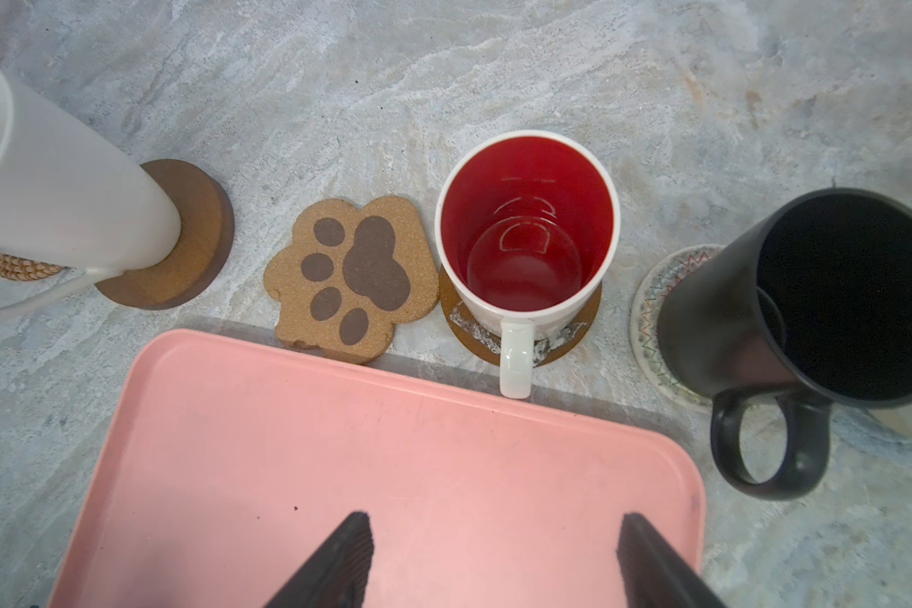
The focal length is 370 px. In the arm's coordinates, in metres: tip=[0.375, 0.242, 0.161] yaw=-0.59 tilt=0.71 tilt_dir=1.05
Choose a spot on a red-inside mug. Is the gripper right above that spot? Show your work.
Red-inside mug: pixel (526, 225)
Spot straight below the gripper: (515, 466)
Error right in the picture ≈ 0.008 m
Error up in the picture ≈ 0.141 m
Picture right, in the arm's axes = (cos(yaw), sin(yaw)) = (cos(-0.59), sin(-0.59)) = (0.831, -0.556)
Picture up, in the arm's axes = (-sin(yaw), cos(yaw)) = (0.556, 0.831)
Move = error right × picture right + error up × picture up = 0.008 × (0.831, -0.556) + 0.141 × (0.556, 0.831) = (0.085, 0.113) m
Target = tip + move = (0.375, 0.242) + (0.085, 0.113) = (0.460, 0.355) m
Length of the move = √(0.085² + 0.113²) = 0.141 m
Lined up (within 0.02 m)? 0.141 ≥ 0.02, so no
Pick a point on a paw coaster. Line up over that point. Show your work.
Paw coaster: pixel (352, 276)
Spot straight below the gripper: (515, 466)
Error right in the picture ≈ -0.119 m
Error up in the picture ≈ 0.122 m
Picture right, in the arm's axes = (cos(yaw), sin(yaw)) = (cos(-0.59), sin(-0.59)) = (0.831, -0.556)
Picture up, in the arm's axes = (-sin(yaw), cos(yaw)) = (0.556, 0.831)
Move = error right × picture right + error up × picture up = -0.119 × (0.831, -0.556) + 0.122 × (0.556, 0.831) = (-0.031, 0.168) m
Target = tip + move = (0.375, 0.242) + (-0.031, 0.168) = (0.344, 0.410) m
Length of the move = √((-0.031)² + 0.168²) = 0.171 m
Lined up before moving (within 0.02 m)? 0.171 ≥ 0.02, so no
